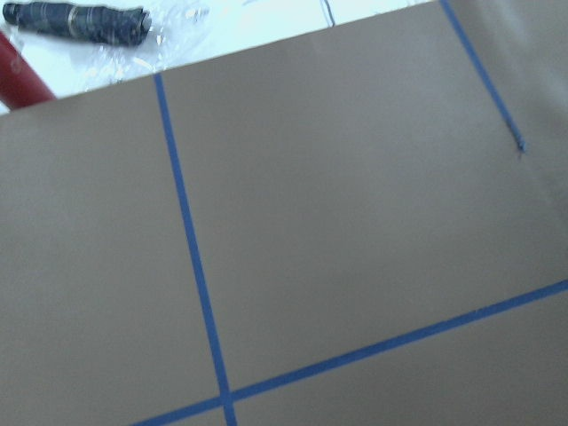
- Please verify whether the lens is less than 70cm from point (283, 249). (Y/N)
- Y
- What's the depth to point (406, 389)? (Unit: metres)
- 0.403m
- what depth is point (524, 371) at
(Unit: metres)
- 0.406m
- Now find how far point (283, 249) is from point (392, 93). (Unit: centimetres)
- 24.3cm
